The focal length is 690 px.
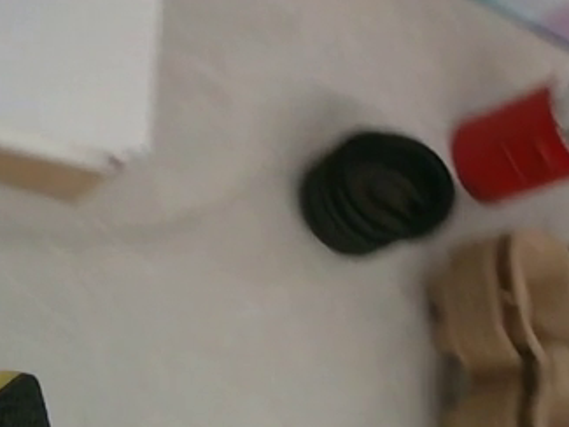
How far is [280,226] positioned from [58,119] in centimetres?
19.3

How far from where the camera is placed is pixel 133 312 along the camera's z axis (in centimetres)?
43.1

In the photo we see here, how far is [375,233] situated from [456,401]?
184 millimetres

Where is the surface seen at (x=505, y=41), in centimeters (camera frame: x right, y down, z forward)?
(25.3, -19.7, 75.7)

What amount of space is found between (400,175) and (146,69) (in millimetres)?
210

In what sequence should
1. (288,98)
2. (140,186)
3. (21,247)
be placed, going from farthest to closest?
(288,98)
(140,186)
(21,247)

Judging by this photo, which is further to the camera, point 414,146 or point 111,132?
point 414,146

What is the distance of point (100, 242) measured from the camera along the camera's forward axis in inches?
16.95

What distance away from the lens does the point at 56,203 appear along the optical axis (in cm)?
42.1

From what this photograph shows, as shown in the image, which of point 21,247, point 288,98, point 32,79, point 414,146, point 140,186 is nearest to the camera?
point 32,79

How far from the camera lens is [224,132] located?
50.3 centimetres

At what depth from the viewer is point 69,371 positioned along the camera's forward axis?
402 millimetres

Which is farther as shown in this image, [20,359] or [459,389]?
[459,389]

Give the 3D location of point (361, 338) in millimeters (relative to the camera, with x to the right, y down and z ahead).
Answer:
(59, 93, 526)

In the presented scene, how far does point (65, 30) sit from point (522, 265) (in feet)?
1.21

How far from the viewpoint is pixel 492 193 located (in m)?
0.63

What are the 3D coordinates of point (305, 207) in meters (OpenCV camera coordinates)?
(0.016, -0.005, 0.507)

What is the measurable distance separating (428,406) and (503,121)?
0.25m

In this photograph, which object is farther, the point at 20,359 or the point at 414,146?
the point at 414,146

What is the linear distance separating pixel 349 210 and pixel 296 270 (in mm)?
67

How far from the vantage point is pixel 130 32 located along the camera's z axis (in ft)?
1.34

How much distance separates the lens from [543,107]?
1.845 feet

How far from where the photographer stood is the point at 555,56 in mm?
819
